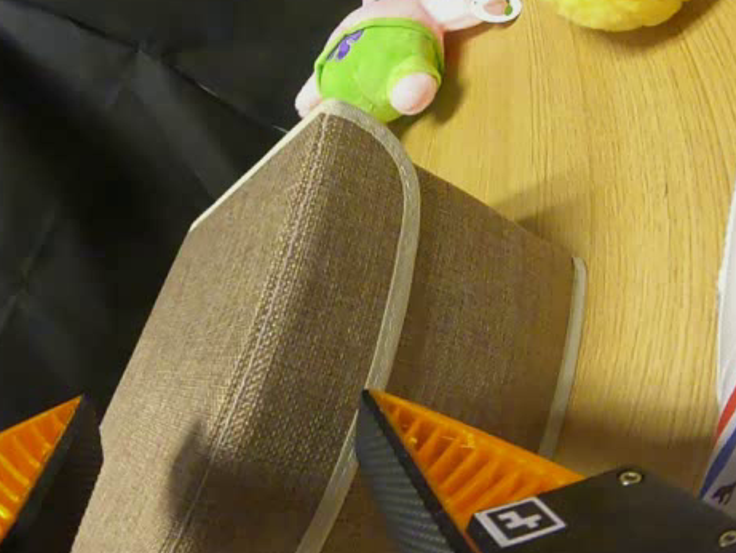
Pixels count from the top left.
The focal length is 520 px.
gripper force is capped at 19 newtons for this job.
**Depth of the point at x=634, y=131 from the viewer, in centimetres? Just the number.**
26.3

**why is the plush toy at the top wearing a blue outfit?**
the plush toy's outfit is actually bright green, not blue.

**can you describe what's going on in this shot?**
a gripper with orange, ribbed fingers is reaching in over a brown woven fabric item with pale trim. it sits on a light wood-look surface with black fabric to the left. there's a plush toy behind it and part of something fuzzy and yellow at the top.

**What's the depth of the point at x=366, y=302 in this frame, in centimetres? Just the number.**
16.4

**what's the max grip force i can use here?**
the grip force is capped at 19 newtons.

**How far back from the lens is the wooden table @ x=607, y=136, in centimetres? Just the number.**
28.0

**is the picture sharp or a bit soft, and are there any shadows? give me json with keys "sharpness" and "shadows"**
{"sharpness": "a bit soft", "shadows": true}

